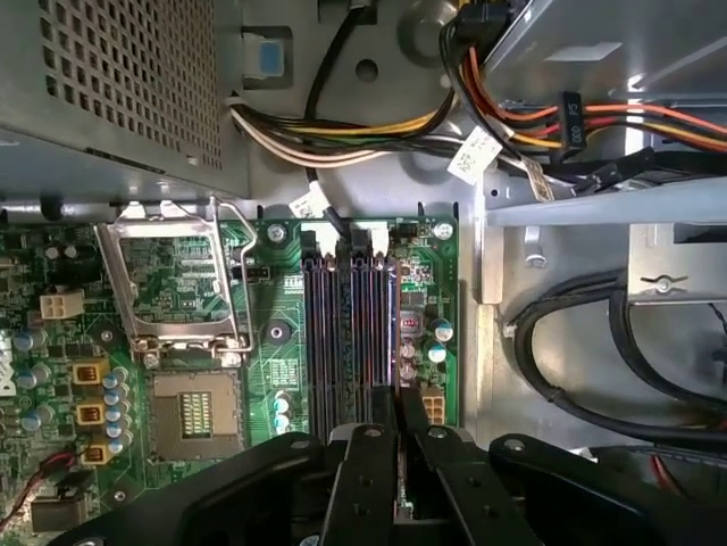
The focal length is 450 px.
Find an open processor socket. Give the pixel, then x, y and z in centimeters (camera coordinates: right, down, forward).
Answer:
(186, 399), at (-8.0, 5.4, 20.1)

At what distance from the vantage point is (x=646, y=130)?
0.182 metres

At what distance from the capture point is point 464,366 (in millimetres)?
215

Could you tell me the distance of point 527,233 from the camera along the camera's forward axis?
0.192m

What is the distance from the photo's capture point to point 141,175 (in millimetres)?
110

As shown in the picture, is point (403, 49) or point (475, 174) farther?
point (403, 49)

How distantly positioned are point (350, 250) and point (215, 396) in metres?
0.090

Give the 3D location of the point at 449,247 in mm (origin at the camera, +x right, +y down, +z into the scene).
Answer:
(37, -14, 198)

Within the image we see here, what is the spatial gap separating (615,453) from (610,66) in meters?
0.173

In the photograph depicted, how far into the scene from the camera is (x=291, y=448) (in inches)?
4.20

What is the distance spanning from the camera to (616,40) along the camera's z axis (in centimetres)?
12.6

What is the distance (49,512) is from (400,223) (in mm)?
208

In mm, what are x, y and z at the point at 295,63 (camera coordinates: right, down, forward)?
(-30, -94, 196)

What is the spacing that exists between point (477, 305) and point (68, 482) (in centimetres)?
20.5

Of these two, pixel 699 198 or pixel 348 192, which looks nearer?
pixel 699 198

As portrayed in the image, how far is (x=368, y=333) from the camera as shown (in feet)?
0.637

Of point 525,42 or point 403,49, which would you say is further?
point 403,49

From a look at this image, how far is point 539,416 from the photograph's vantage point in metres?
0.223

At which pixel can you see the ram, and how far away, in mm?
(398, 340), 195 mm
